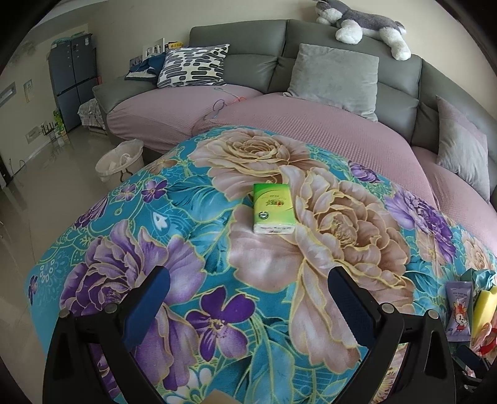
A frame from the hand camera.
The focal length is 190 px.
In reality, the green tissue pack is 5 centimetres wide.
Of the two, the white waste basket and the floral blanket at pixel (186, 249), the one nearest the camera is the floral blanket.
